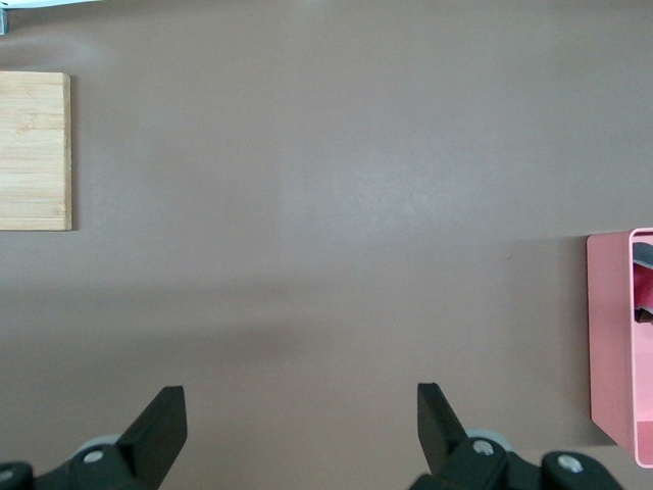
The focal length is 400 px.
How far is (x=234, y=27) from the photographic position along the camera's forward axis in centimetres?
60.3

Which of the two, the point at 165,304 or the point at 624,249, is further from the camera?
the point at 165,304

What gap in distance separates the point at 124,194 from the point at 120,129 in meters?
0.101

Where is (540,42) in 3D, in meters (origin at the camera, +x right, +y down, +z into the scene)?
(0.325, -0.315, 0.602)

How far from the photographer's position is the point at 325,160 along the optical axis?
61.0 centimetres

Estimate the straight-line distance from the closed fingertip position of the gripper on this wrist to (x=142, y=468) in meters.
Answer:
0.066

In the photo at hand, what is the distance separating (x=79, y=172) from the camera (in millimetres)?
611

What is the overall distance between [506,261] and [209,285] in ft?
1.525

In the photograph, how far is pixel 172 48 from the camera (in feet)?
1.982

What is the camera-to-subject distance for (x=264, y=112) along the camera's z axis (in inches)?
23.91

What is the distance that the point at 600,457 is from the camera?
62.3cm

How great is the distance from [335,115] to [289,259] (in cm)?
23.3

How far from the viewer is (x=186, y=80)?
0.606 m

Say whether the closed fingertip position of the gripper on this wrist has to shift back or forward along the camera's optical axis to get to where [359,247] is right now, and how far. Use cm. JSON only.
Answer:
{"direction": "forward", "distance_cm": 45.0}

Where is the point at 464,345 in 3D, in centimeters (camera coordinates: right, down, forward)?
(21.3, 15.5, 61.8)

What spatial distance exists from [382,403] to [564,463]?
56.1 centimetres

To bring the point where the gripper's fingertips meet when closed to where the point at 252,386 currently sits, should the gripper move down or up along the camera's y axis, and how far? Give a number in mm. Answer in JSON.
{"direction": "down", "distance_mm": 160}

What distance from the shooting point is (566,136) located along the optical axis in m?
0.607

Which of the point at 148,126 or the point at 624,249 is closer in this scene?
the point at 624,249

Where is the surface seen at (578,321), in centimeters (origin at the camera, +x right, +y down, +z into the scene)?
(39.2, 11.7, 61.7)

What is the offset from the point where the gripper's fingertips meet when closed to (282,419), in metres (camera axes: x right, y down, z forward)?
(-0.063, 0.213, 0.458)

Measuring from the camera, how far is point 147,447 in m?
0.119

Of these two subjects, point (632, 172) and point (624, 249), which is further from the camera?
point (632, 172)

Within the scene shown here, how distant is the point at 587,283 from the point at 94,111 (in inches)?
32.07

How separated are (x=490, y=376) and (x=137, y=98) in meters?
0.702
